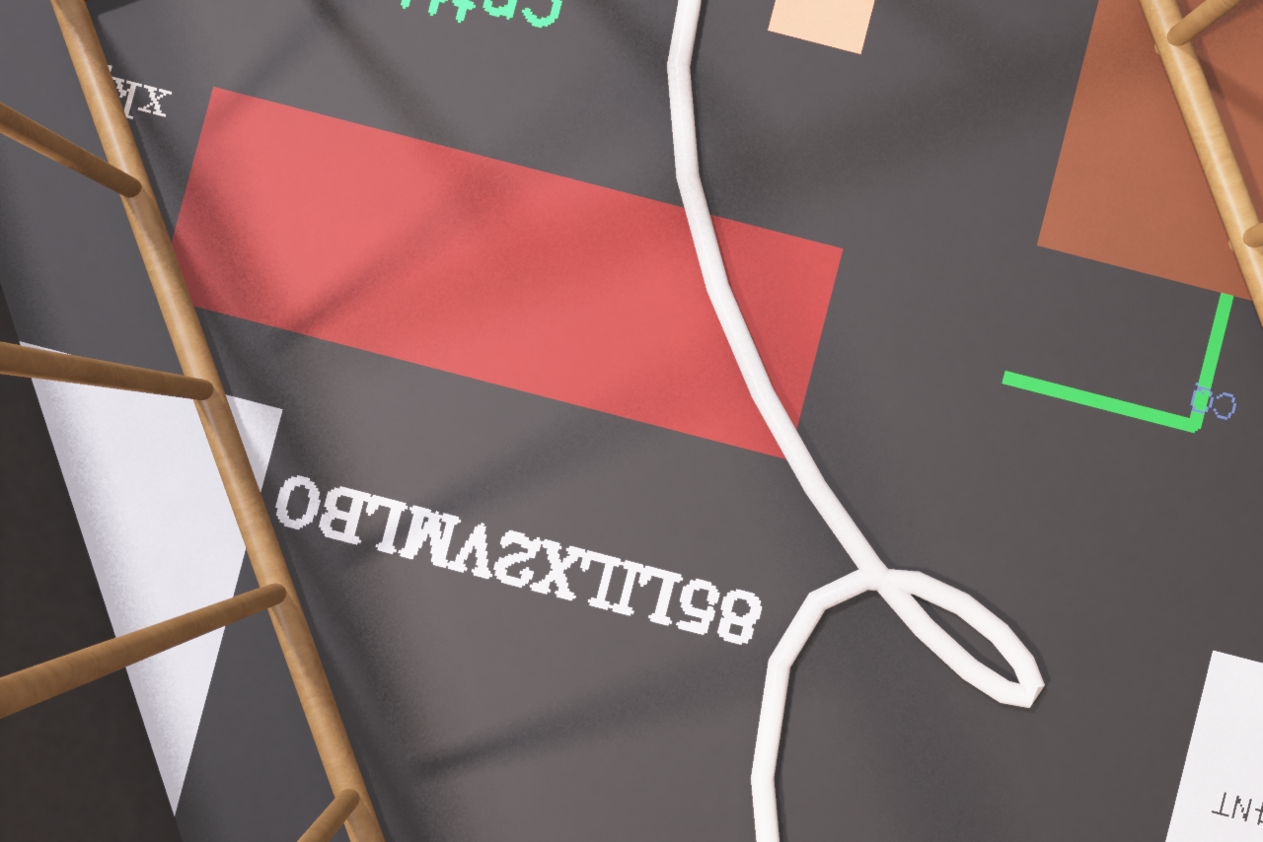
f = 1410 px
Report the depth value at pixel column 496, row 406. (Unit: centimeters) The camera is 32.9 centimetres from pixel column 496, row 406.
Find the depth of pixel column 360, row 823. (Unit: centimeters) Maybe 31.8 centimetres.
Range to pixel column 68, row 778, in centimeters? Roughly 28.0 centimetres from the viewpoint.
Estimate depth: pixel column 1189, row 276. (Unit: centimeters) Approximately 32.9 centimetres.
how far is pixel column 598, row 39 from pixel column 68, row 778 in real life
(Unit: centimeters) About 19.8 centimetres, straight-line.
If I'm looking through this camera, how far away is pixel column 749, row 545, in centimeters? I'd estimate 32.8 centimetres.
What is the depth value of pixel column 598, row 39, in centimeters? About 33.1 centimetres from the camera.
